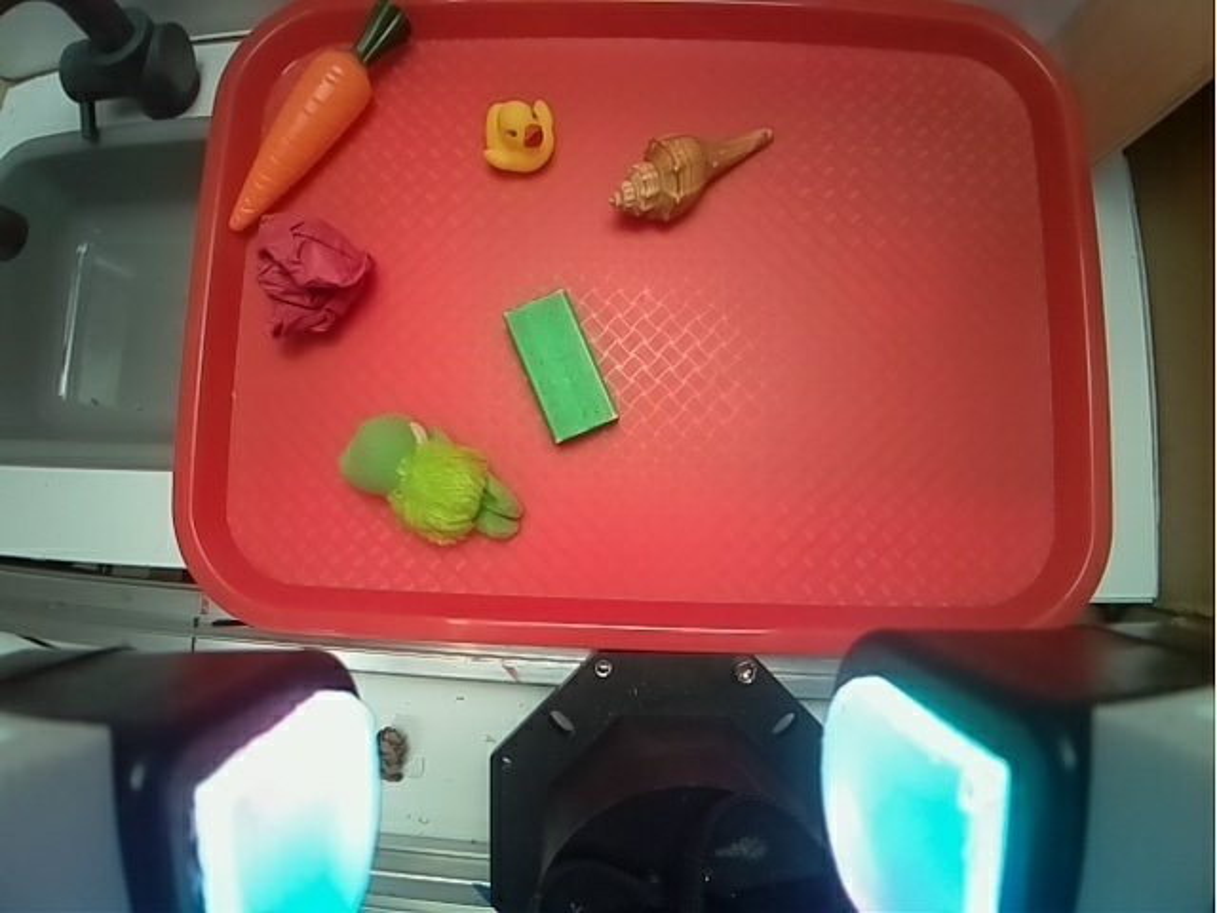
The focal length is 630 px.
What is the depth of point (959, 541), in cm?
27.4
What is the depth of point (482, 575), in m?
0.28
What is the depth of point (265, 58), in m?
0.29
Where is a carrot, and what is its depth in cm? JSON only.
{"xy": [305, 126], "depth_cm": 27.9}
